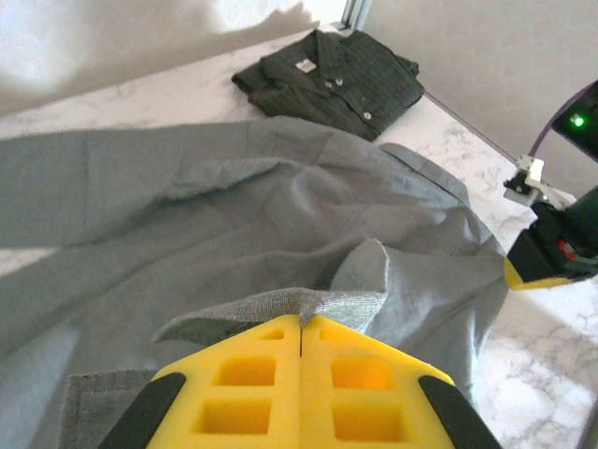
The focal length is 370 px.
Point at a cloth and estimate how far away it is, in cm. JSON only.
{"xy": [348, 84], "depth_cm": 59.5}
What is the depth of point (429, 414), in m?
0.05
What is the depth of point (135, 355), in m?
0.33
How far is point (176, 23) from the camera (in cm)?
53.9
